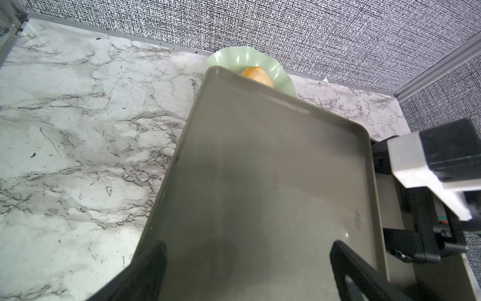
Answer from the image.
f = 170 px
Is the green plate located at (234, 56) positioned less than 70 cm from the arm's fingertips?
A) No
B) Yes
B
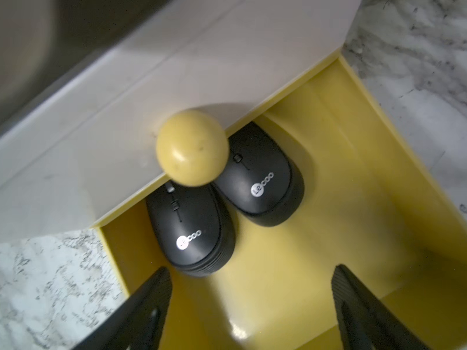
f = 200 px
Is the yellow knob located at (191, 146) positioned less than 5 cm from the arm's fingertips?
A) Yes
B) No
B
